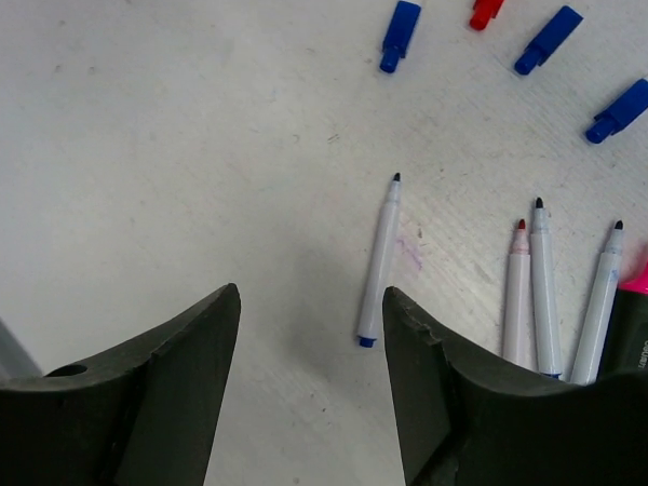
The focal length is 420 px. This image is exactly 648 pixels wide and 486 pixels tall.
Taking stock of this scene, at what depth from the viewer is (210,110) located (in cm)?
23.1

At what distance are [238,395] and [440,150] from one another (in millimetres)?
164

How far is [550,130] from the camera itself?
0.211 m

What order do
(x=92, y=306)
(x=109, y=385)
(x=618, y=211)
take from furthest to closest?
(x=92, y=306) > (x=618, y=211) > (x=109, y=385)

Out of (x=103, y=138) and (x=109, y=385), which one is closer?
(x=109, y=385)

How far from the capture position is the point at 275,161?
0.739ft

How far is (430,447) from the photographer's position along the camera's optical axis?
84 millimetres

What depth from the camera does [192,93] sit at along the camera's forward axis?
23.3cm

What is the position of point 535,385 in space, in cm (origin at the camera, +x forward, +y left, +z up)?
(6.8, -3.5, -2.3)

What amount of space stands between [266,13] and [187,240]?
13.1cm

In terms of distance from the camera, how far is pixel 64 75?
242 millimetres

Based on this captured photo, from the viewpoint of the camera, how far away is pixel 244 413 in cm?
21.8

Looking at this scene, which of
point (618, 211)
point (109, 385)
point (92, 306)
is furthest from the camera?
point (92, 306)

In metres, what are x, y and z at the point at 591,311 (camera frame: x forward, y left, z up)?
(0.198, -0.127, -0.033)

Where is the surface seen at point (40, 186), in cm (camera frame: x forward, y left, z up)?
(23.9, 16.1, 3.2)

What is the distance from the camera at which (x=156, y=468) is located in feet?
0.264

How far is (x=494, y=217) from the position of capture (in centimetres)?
21.1

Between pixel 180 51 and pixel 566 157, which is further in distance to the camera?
pixel 180 51

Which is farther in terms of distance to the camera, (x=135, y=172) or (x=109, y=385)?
(x=135, y=172)

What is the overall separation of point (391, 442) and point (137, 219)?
0.583ft

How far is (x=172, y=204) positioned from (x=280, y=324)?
8.7 cm

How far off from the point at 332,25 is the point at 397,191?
98 millimetres

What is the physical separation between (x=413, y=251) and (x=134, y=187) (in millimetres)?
154
